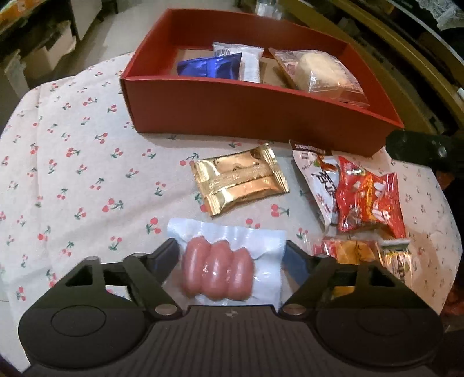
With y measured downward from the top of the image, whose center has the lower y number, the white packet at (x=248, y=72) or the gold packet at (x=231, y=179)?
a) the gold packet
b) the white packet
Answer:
b
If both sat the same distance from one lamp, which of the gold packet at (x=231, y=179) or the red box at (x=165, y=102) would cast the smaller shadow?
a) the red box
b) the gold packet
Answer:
b
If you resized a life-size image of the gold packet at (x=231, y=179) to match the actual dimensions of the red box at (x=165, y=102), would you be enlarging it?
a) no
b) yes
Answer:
b
